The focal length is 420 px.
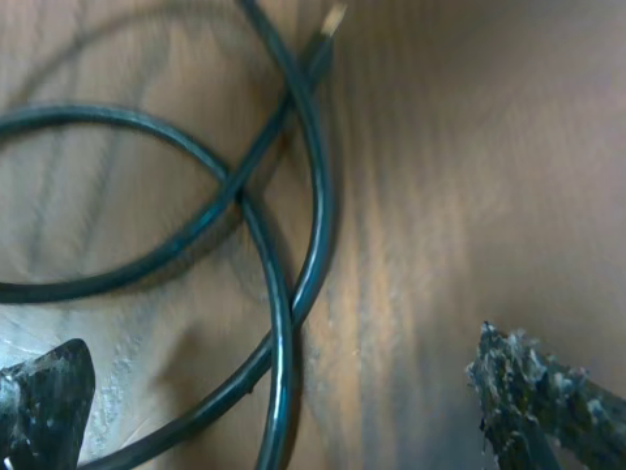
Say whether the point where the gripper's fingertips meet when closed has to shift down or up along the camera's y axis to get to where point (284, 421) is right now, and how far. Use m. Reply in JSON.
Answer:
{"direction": "down", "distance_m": 0.019}

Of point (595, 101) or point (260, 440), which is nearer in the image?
point (260, 440)

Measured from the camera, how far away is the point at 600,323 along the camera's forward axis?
14.8 centimetres

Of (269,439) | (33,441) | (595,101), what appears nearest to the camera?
(33,441)

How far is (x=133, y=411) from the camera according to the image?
118 millimetres

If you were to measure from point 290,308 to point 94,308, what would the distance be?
60 mm

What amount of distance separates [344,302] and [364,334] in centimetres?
1.2

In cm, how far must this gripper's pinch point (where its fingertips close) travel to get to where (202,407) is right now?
3.7

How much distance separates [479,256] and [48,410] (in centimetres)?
13.1

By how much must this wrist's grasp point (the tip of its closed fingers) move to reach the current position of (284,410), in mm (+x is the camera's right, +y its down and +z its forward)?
(1, 16, 27)

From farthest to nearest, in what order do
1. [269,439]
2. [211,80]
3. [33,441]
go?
[211,80] → [269,439] → [33,441]

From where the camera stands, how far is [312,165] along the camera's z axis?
0.144 metres

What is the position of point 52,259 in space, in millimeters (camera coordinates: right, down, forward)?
(-82, 8, 126)

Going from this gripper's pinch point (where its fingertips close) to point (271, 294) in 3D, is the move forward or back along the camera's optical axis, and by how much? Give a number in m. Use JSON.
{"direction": "forward", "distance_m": 0.034}

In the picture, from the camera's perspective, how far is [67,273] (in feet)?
0.411

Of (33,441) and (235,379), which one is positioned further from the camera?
(235,379)

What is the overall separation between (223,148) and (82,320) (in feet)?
0.235

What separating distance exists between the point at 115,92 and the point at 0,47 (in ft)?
0.153

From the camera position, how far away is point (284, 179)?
0.145 metres

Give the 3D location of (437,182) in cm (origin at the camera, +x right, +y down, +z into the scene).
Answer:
(4.3, -1.9, 15.4)

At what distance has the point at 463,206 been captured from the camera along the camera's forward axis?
0.501 ft

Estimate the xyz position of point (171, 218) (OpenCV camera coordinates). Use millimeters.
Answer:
(-47, -5, 135)

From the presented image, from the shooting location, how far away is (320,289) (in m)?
0.136

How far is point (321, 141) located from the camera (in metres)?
0.147

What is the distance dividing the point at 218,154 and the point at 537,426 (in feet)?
0.378

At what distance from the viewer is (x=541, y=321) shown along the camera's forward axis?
0.145 metres

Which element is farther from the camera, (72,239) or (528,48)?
(528,48)
